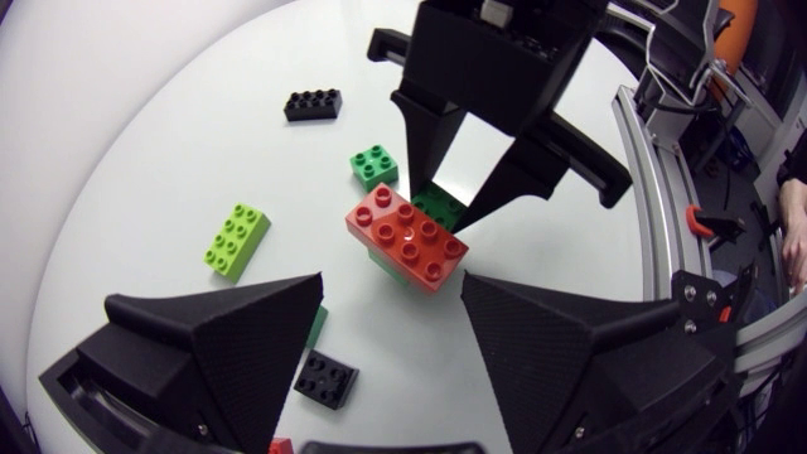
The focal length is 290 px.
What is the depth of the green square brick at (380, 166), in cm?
24.8
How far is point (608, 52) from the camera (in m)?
0.40
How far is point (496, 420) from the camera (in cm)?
14.1
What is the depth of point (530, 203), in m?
0.23
